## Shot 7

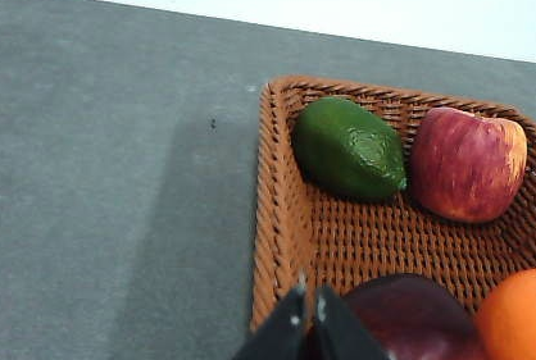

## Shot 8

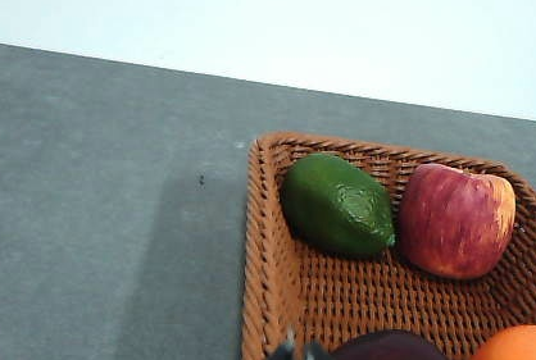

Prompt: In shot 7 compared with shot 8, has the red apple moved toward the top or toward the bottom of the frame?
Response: Toward the top.

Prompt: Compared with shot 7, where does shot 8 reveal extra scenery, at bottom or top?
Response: Top.

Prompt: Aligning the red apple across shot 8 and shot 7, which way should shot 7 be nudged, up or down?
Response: Down.

